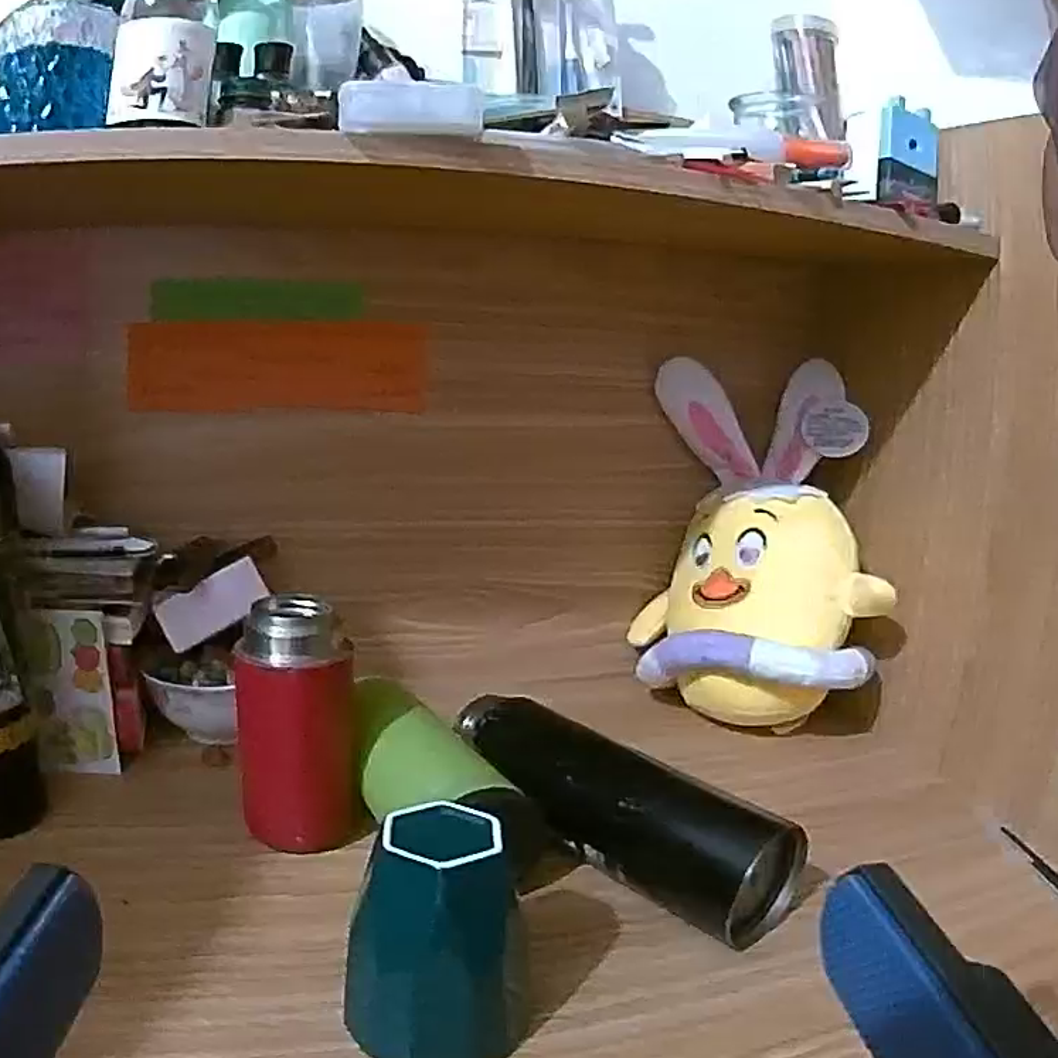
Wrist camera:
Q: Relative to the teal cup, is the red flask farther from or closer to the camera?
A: farther
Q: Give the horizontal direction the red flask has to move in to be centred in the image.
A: right
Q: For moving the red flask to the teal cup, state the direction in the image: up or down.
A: down
